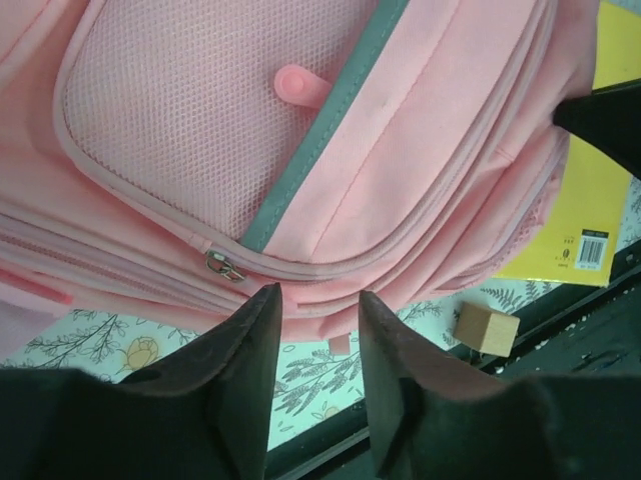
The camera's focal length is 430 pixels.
So how far away from us is the point at x=273, y=190 in this picture? (in mm)
168 mm
How far off is the point at x=288, y=302 from the point at x=191, y=284? (in mm)
44 mm
What's the camera's distance to the point at x=336, y=242? (in mm)
181 mm
Straight-line distance, the point at x=336, y=242 to the point at x=616, y=170? (in mm)
299 mm
From this vantage point, how far off is the point at x=616, y=170? (in mm)
352 mm
If you measured straight from the point at x=273, y=190 to the point at x=263, y=89 with a ruler, what would you get? (in mm)
40 mm
From this vantage point, how far off is the point at x=288, y=302? (in mm)
197 mm
Say the depth of the point at x=191, y=284. (in mm)
178 mm
